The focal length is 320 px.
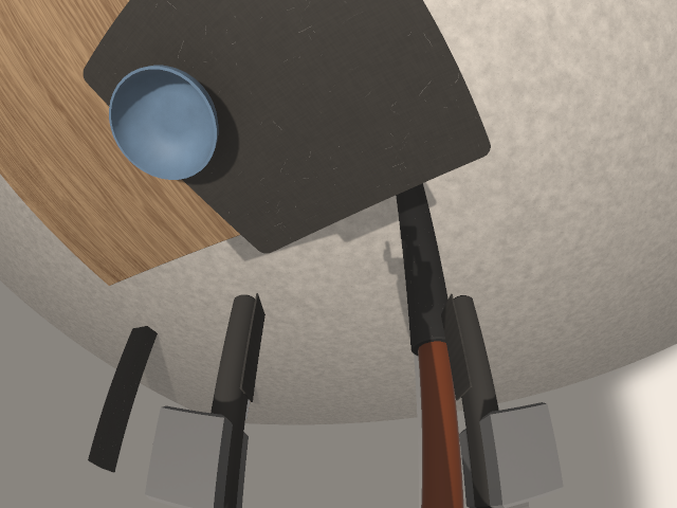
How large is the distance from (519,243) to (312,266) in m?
1.151

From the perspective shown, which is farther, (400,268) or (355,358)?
(355,358)

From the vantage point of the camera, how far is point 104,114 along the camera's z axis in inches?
11.51

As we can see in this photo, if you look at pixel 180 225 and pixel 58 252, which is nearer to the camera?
pixel 180 225

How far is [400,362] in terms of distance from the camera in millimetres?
2641

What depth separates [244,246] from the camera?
169.1cm

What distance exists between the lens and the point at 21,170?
1.128ft

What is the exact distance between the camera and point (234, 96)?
287mm

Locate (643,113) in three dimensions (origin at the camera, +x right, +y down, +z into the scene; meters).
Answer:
(1.390, -0.638, 0.894)

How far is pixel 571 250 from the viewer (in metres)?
1.551

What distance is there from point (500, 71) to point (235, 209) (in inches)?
42.77

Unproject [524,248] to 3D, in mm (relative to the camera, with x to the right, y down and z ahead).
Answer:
(1020, -32, 1571)

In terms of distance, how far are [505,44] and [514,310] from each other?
1.737 m

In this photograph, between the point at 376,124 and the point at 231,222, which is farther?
the point at 231,222

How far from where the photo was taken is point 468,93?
0.885 feet

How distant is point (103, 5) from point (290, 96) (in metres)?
0.238

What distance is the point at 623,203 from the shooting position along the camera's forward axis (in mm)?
1265

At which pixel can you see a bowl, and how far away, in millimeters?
[164, 122], 302 millimeters
